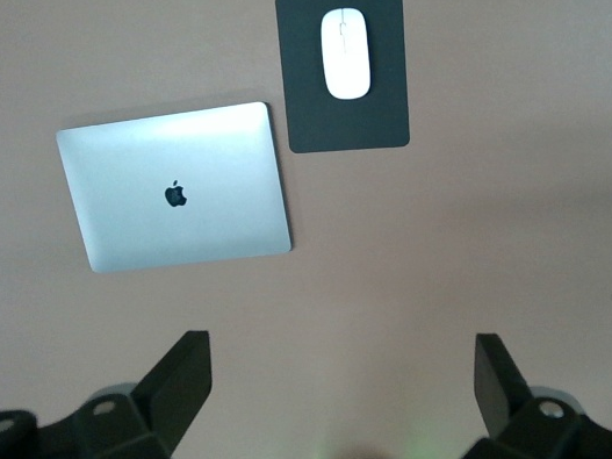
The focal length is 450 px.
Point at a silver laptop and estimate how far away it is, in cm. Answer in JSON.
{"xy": [179, 187], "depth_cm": 63.0}
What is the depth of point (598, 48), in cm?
57.6
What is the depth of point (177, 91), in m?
0.610
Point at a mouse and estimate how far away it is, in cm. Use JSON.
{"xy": [345, 47], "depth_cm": 56.8}
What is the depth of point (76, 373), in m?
0.702
